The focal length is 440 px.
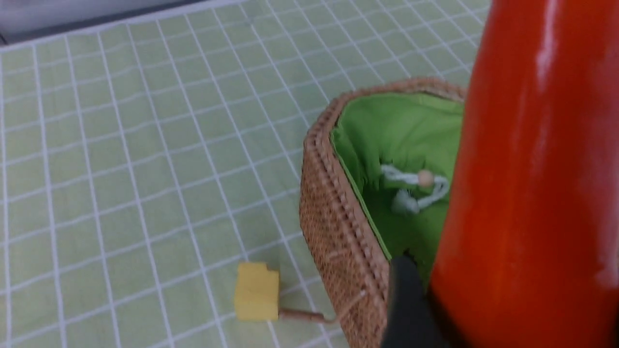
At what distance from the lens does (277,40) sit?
0.629 metres

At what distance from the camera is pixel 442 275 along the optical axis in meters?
0.088

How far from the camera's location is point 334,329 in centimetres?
38.3

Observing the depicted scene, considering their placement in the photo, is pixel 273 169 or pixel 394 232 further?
pixel 273 169

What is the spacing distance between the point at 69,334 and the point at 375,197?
0.961 feet

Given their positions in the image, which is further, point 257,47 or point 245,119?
point 257,47

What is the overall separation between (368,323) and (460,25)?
0.534 metres

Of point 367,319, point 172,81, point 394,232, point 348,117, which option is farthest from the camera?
point 172,81

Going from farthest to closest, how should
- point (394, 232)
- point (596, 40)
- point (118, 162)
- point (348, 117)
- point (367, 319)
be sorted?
1. point (118, 162)
2. point (394, 232)
3. point (348, 117)
4. point (367, 319)
5. point (596, 40)

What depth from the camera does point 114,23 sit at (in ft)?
2.095

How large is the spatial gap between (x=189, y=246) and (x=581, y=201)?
0.397 m

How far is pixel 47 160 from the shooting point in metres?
0.483

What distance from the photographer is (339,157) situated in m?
0.326

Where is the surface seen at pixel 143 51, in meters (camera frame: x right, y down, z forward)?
(-0.240, -0.179, 0.603)

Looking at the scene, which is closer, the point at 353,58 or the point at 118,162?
the point at 118,162

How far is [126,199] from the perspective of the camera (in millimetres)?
456

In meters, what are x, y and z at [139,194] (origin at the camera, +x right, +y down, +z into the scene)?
(-0.188, 0.013, 0.460)

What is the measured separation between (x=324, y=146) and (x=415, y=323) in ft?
0.838

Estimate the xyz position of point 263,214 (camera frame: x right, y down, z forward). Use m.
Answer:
(-0.057, 0.034, 0.451)

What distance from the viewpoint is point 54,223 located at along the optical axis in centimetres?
43.6

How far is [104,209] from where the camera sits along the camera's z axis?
0.448 meters

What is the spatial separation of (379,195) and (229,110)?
22.8cm
